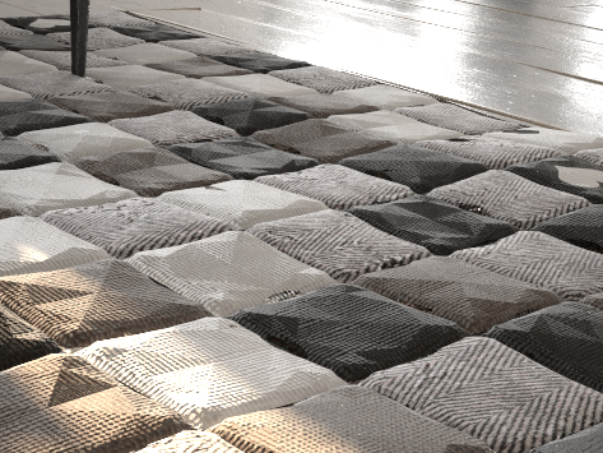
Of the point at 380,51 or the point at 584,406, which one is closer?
the point at 584,406

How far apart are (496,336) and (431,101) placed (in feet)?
2.12

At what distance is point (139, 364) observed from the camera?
584 mm

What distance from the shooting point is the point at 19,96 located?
3.77 ft

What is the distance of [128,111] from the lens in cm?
112

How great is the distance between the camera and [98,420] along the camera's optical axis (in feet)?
1.72

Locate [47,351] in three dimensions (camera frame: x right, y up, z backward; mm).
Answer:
(-133, -66, -593)

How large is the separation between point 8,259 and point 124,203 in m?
0.15

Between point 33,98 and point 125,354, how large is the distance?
0.61 m

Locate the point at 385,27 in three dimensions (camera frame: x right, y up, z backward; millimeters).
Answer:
(142, 337, -1912)

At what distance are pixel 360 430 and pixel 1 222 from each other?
14.0 inches

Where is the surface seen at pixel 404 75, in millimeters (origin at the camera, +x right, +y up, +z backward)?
(136, 199, -1491)

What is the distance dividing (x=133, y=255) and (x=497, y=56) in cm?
109

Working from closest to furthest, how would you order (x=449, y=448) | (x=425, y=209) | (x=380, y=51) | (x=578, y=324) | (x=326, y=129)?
(x=449, y=448) < (x=578, y=324) < (x=425, y=209) < (x=326, y=129) < (x=380, y=51)

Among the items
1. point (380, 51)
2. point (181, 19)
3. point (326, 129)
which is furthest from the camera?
point (181, 19)

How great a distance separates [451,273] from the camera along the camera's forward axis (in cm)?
74

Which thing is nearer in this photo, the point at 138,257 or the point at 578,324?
the point at 578,324

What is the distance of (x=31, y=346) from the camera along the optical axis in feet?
1.94

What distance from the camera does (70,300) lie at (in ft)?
2.14

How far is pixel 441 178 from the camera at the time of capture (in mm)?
962

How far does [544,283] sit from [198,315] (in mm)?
239

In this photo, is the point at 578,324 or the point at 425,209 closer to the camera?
the point at 578,324

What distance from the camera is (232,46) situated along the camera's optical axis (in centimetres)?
150
